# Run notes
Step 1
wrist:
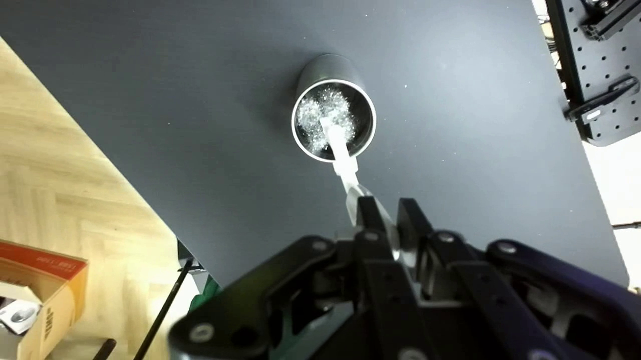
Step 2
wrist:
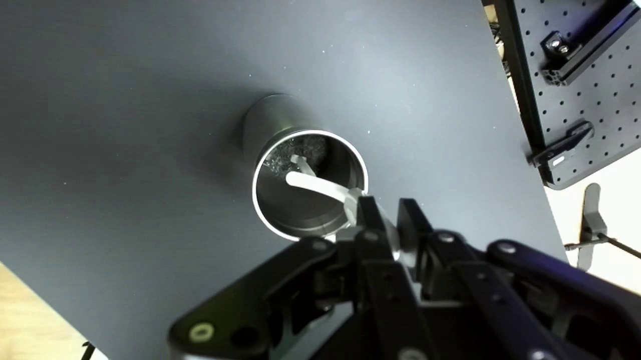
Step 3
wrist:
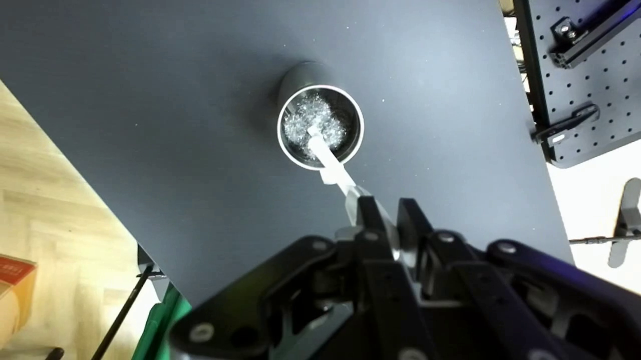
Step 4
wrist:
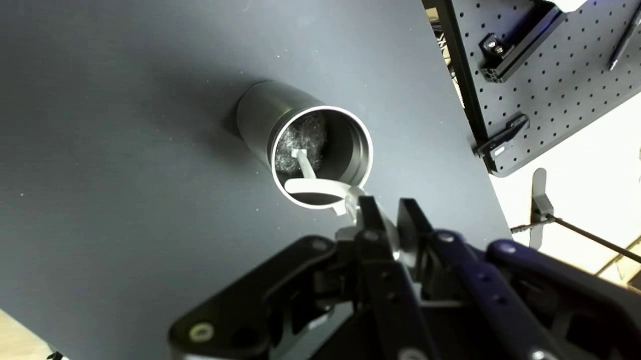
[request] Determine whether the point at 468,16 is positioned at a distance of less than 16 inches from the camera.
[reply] no
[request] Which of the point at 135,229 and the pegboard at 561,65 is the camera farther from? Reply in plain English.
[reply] Of the point at 135,229 and the pegboard at 561,65, the one sitting further away is the pegboard at 561,65.
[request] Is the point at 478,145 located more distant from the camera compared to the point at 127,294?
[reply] yes
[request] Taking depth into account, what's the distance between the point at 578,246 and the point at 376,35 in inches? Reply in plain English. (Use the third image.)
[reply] The distance separating the point at 578,246 and the point at 376,35 is roughly 63.2 inches.
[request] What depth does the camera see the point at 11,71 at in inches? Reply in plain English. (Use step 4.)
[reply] The camera is separated from the point at 11,71 by 15.8 inches.
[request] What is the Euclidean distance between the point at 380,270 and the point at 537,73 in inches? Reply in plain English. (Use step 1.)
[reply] Measured in 3D, the distance from the point at 380,270 to the point at 537,73 is 23.8 inches.
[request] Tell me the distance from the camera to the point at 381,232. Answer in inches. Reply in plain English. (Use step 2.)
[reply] The estimated depth of the point at 381,232 from the camera is 5.2 inches.
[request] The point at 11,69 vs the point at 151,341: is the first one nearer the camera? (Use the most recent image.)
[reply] yes
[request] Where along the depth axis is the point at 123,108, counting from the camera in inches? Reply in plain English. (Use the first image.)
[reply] From where the picture was taken, the point at 123,108 is about 23.2 inches away.
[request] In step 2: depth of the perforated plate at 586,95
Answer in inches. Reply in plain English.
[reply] The perforated plate at 586,95 has a depth from the camera of 22.0 inches.
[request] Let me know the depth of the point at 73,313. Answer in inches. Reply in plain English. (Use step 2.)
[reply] The distance between the camera and the point at 73,313 comes out to 19.7 inches.
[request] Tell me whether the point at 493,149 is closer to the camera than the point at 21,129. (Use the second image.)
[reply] no
